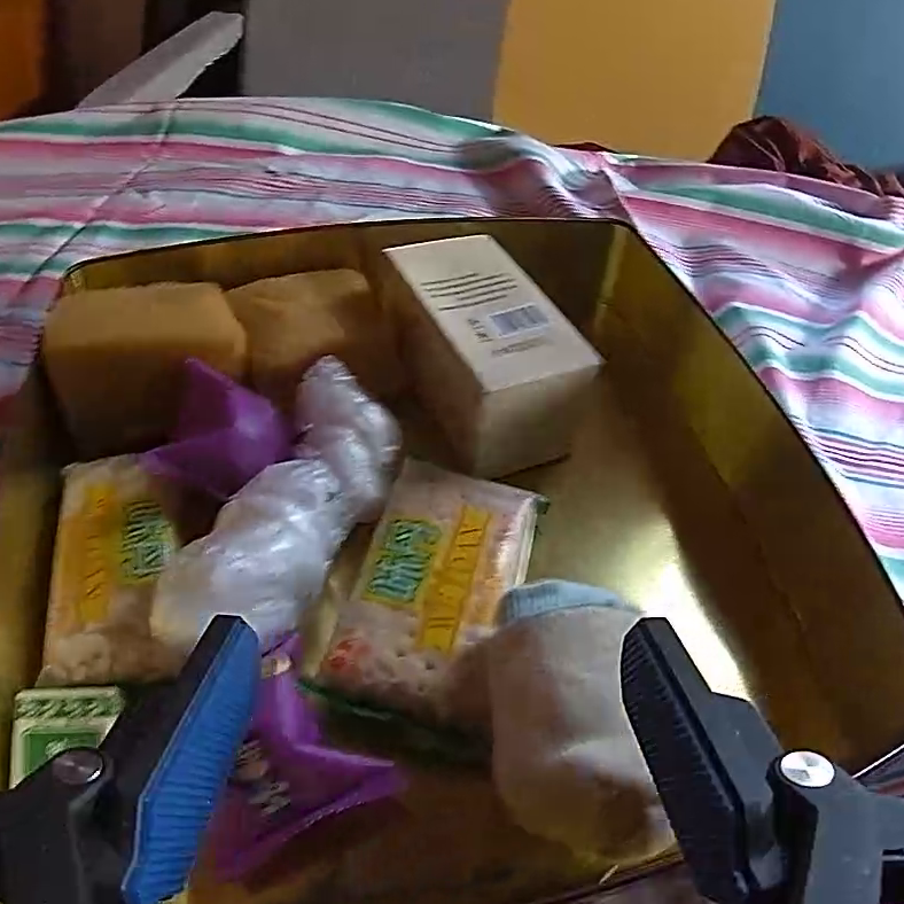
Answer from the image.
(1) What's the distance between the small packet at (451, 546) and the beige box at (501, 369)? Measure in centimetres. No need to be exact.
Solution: 7 centimetres
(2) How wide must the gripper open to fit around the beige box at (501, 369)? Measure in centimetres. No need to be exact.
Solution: About 7 centimetres.
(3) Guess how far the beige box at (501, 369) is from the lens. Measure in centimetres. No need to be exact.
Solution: Roughly 25 centimetres.
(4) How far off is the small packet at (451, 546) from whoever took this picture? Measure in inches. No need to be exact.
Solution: Approximately 9 inches.
